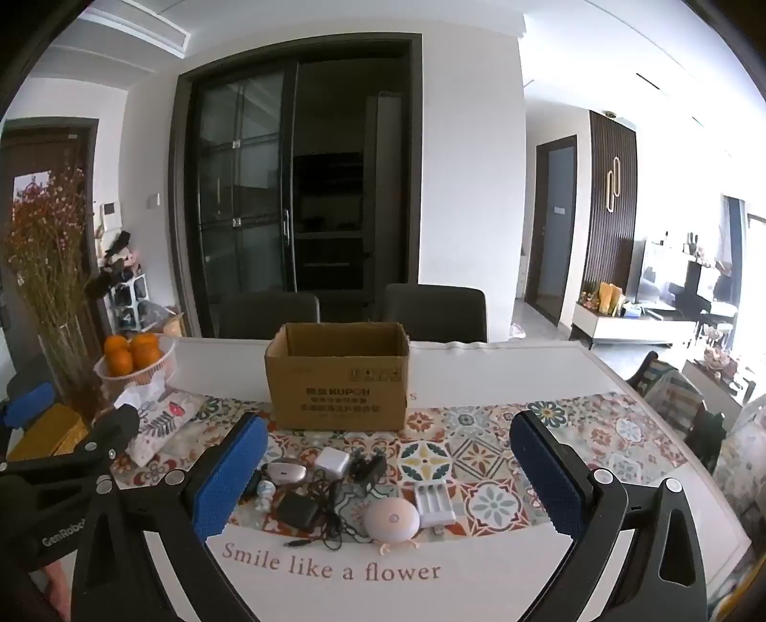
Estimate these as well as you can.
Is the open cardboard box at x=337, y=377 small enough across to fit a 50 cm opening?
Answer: yes
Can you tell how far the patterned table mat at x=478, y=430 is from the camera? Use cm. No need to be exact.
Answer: 51 cm
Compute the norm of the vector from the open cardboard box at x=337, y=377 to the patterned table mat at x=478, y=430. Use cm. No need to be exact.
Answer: 28 cm
